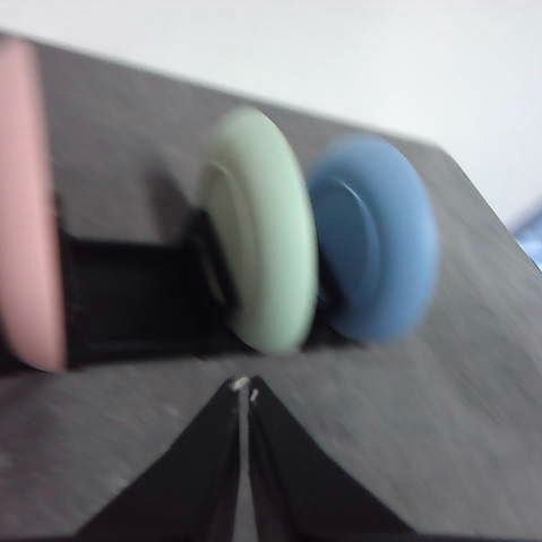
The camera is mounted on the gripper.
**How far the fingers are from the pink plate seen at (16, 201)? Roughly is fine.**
6 inches

